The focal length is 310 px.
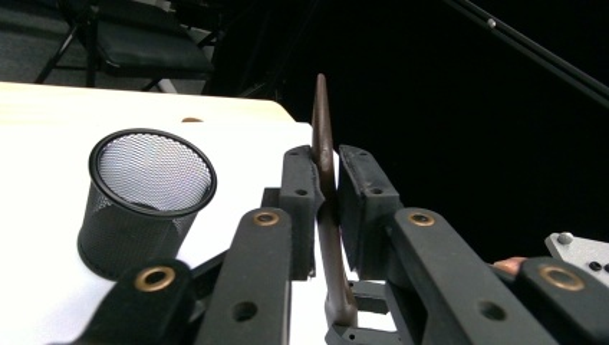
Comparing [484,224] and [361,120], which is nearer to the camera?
[484,224]

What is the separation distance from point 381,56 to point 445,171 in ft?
1.679

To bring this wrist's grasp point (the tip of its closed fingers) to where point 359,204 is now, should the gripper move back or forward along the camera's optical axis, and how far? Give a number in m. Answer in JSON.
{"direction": "back", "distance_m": 0.028}

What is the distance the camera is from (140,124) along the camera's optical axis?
0.426 metres

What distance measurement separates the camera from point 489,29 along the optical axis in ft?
3.208

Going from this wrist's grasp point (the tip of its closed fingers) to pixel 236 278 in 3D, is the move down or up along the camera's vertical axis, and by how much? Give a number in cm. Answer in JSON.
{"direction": "down", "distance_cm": 1.7}

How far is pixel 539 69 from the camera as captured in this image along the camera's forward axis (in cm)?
93.7

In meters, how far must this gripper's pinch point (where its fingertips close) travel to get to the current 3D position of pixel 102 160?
0.194

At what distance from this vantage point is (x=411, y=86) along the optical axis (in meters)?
1.182

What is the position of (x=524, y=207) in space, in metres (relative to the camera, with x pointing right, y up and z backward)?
(0.730, -0.116, -1.024)

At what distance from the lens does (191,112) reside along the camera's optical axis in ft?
1.657

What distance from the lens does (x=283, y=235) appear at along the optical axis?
0.069 metres

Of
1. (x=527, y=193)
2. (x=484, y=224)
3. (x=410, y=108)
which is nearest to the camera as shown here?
(x=527, y=193)

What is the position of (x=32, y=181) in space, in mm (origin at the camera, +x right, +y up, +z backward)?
(-243, -8, -277)

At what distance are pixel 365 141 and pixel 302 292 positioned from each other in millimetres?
1063

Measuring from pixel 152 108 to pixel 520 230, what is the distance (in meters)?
1.153

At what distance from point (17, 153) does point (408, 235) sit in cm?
36.4

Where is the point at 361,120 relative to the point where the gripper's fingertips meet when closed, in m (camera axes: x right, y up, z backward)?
(0.233, 0.226, -1.223)

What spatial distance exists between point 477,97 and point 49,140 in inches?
45.09

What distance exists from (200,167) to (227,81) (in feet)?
4.371

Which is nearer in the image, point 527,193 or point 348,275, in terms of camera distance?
point 348,275

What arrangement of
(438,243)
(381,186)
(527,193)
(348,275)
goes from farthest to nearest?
1. (527,193)
2. (348,275)
3. (381,186)
4. (438,243)

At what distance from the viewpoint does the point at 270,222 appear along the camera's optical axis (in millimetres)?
74

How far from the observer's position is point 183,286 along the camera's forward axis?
0.056 meters

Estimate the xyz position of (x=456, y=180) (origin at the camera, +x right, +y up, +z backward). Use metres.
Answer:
(0.555, -0.029, -1.139)

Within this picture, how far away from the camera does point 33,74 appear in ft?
3.991

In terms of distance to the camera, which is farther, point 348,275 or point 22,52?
point 22,52
